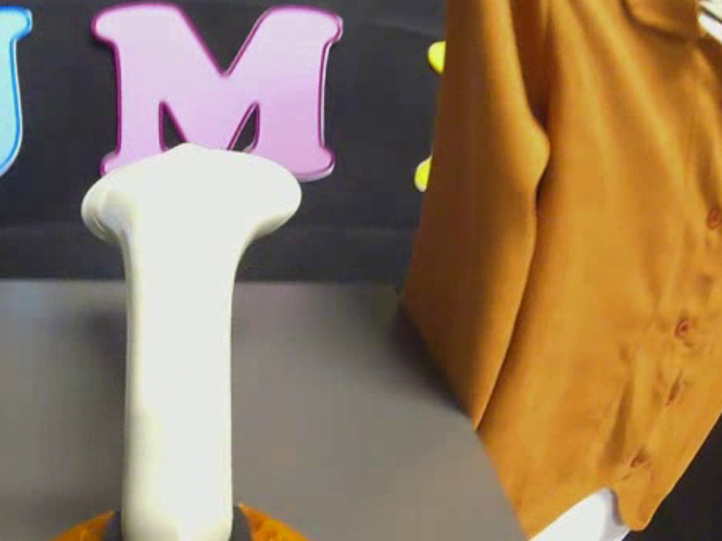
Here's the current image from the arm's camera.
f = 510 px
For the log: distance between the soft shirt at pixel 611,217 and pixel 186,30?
629 millimeters
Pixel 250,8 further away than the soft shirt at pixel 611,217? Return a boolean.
True
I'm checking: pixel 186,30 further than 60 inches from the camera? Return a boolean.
False
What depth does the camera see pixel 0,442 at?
208 millimeters
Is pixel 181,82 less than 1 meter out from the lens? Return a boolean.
True
